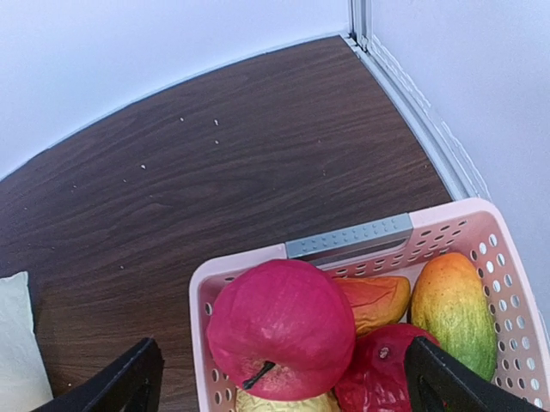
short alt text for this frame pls Gripper over a basket of fruit
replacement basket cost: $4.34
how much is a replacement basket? A replacement basket costs $4.34.
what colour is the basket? Light pink
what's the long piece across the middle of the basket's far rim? A grey handle
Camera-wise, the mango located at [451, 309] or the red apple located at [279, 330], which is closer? red apple
